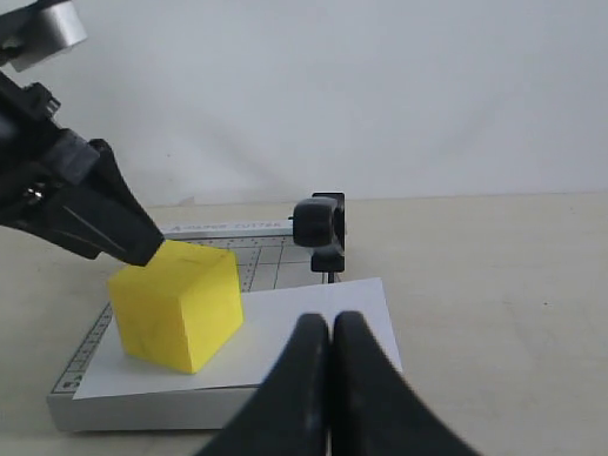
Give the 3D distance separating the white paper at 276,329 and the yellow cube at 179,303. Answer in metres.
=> approx 0.086 m
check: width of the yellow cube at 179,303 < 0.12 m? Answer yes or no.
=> yes
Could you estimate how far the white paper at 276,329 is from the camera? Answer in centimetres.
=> It's about 42.0 cm away.
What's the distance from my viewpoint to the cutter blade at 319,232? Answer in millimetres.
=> Roughly 254 mm.
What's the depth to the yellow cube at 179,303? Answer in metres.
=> That's 0.361 m.
